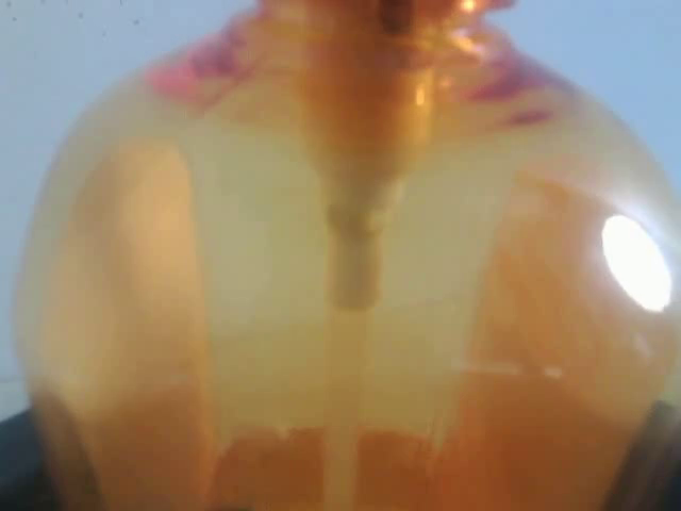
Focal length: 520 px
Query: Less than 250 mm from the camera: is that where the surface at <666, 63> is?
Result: no
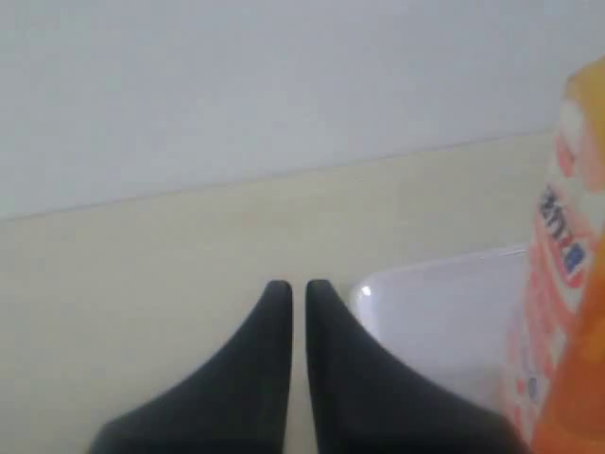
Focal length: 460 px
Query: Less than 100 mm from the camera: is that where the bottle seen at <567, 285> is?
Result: no
